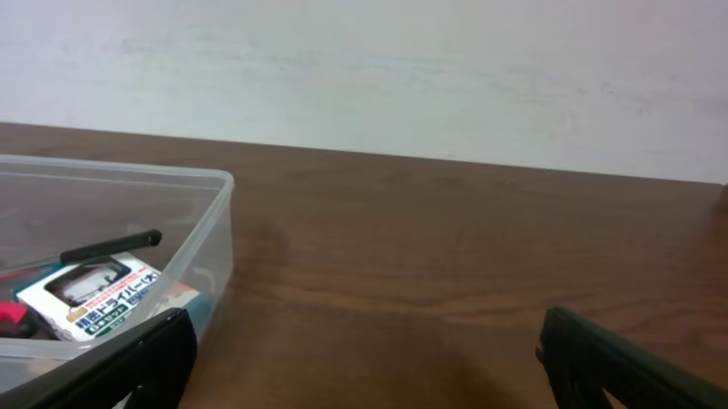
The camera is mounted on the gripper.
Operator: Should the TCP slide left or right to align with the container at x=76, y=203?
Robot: left
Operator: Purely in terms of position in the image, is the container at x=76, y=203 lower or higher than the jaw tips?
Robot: higher
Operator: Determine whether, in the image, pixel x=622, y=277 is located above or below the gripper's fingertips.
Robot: above
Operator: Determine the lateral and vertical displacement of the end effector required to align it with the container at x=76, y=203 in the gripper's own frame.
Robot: left by 26.0 cm, then down by 6.8 cm
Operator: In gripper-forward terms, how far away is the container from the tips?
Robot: about 22.9 cm
